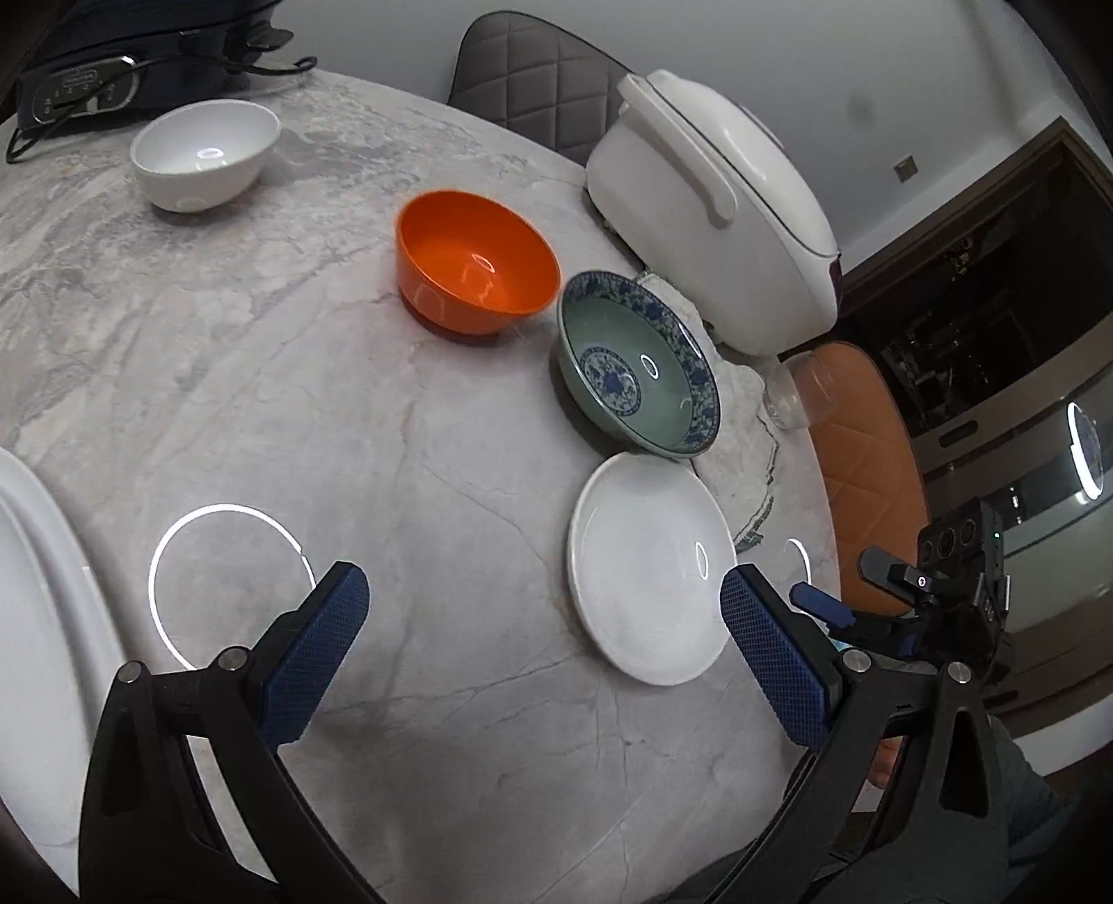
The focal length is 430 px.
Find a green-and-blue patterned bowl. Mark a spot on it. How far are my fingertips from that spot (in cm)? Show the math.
Where the fingertips would meet: pixel (542, 557), depth ≈ 13.1 cm
Green-and-blue patterned bowl: pixel (639, 375), depth ≈ 33.6 cm
Forward = object depth − fingertip depth = 33.6 − 13.1 = 20.5 cm
Right of the fingertips ≈ 7.7 cm
Down from the fingertips ≈ -9.1 cm
Straight-line distance = √(forward² + right² + down²) = √(20.5² + 7.7² + (-9.1)²) = 23.7 cm
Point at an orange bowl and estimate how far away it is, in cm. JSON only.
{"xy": [477, 268], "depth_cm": 28.5}
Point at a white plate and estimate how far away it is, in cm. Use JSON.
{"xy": [651, 547], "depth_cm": 28.4}
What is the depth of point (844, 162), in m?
0.852
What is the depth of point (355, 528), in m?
0.187
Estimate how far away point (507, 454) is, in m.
0.252
